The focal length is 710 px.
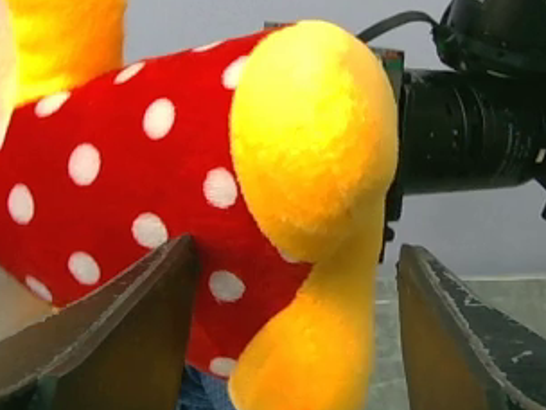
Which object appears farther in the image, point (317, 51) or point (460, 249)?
point (460, 249)

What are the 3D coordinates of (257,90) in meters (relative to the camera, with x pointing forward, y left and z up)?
(0.134, 0.003, 0.022)

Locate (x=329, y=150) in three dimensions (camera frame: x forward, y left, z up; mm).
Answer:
(128, -11, 10)

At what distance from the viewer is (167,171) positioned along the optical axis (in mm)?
150

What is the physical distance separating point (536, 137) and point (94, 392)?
0.876 feet

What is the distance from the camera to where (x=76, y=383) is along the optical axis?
0.279 ft

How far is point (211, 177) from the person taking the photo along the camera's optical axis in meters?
0.14

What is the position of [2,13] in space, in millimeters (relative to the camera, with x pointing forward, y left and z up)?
(176, 66, 47)

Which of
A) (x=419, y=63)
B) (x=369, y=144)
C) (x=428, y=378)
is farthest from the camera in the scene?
(x=419, y=63)

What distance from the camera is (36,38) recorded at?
0.559ft

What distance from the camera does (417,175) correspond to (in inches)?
11.61

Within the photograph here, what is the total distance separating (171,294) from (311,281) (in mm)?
30

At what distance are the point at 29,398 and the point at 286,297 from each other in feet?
0.26

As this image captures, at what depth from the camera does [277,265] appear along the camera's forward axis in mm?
146

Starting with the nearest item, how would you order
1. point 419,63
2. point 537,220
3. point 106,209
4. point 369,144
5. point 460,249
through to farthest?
point 369,144
point 106,209
point 419,63
point 537,220
point 460,249

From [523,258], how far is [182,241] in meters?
0.74

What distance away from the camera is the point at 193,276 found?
14.9cm

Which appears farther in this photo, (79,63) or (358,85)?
(79,63)

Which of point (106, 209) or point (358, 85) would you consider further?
point (106, 209)

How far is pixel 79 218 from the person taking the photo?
165 mm

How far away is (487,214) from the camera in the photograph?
0.80 meters

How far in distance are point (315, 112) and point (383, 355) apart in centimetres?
63.7
